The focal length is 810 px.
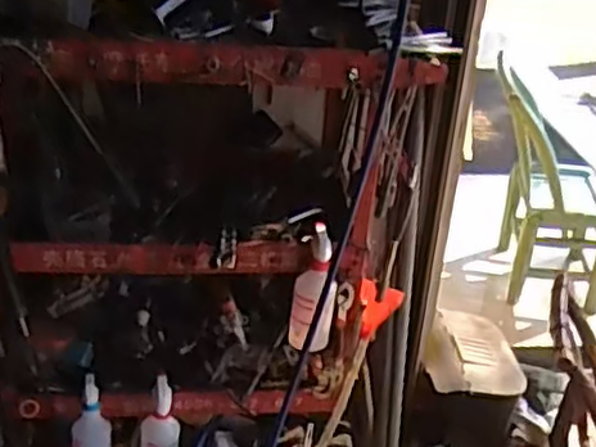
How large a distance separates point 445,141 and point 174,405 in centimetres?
71.5

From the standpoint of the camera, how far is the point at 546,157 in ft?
7.299

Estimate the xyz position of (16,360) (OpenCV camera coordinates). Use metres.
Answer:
(-0.476, 0.232, 1.350)

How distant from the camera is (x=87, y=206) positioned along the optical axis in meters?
1.353

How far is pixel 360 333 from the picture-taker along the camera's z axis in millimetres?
1413

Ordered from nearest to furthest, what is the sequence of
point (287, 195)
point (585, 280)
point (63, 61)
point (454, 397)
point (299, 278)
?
point (63, 61) < point (299, 278) < point (287, 195) < point (454, 397) < point (585, 280)

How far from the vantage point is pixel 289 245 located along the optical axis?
1.376 meters

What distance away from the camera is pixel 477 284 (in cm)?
247.4

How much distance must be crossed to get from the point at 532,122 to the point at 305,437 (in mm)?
1112

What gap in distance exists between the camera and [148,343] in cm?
149.6

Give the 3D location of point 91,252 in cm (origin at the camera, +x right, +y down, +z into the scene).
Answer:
(-34.3, 5.0, 135.0)

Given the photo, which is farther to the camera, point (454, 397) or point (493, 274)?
point (493, 274)

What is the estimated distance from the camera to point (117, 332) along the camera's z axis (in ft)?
4.904

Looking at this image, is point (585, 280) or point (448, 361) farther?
point (585, 280)

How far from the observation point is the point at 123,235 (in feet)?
4.407

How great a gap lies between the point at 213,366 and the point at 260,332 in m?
0.125

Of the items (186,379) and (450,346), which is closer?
(186,379)

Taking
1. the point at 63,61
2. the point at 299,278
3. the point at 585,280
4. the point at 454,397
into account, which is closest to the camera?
the point at 63,61

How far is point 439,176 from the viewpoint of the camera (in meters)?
1.596

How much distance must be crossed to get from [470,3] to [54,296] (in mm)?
919

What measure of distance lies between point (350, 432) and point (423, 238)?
47.1 cm

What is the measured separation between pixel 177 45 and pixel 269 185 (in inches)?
16.20

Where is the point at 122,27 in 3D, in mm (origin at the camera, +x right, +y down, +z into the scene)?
(-276, -304, 1321)
